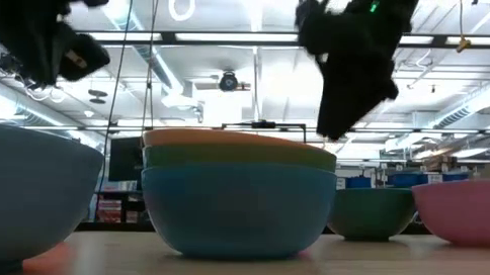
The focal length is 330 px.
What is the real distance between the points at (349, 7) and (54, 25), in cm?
30.1
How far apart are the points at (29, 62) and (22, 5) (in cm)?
4.9
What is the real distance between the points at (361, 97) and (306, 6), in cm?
11.5
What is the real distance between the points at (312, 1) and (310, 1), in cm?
0.2
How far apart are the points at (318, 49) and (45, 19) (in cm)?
29.7
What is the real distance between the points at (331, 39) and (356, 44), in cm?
2.2
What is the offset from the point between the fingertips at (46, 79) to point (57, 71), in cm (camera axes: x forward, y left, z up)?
1.2, -0.3, 1.1
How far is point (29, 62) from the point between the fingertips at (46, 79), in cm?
1.8
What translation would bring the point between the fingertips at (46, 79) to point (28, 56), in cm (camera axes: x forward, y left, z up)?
-0.7, 1.1, 1.9
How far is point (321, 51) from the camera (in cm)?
40.3
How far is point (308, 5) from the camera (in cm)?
34.7
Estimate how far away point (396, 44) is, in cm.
34.1
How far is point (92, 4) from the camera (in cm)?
36.4
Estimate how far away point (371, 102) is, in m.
0.372
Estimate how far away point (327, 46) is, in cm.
38.6
